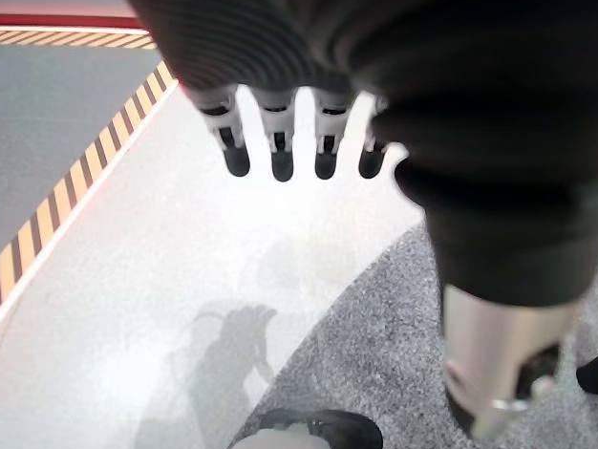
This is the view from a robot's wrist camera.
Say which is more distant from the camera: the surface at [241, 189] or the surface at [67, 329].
the surface at [241, 189]

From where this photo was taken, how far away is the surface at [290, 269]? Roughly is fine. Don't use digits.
sixty-five centimetres

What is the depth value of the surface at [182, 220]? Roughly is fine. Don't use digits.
seventy-two centimetres

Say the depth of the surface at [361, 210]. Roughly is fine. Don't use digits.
seventy-three centimetres

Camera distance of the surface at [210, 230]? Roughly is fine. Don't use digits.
seventy centimetres

